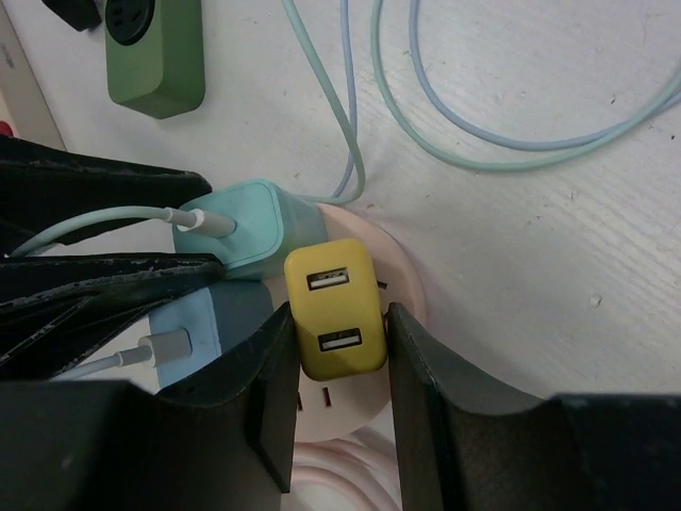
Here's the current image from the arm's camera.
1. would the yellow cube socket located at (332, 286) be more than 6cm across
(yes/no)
No.
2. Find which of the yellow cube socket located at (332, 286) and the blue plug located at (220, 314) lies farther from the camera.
Between the yellow cube socket located at (332, 286) and the blue plug located at (220, 314), the object deeper in the scene is the blue plug.
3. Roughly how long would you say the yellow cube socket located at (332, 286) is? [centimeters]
At full length, the yellow cube socket located at (332, 286) measures close to 3.9cm.
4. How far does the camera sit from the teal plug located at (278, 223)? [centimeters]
The estimated depth of the teal plug located at (278, 223) from the camera is 13.2cm.
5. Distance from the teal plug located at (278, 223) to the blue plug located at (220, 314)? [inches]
The 3D distance between the blue plug located at (220, 314) and the teal plug located at (278, 223) comes to 1.6in.
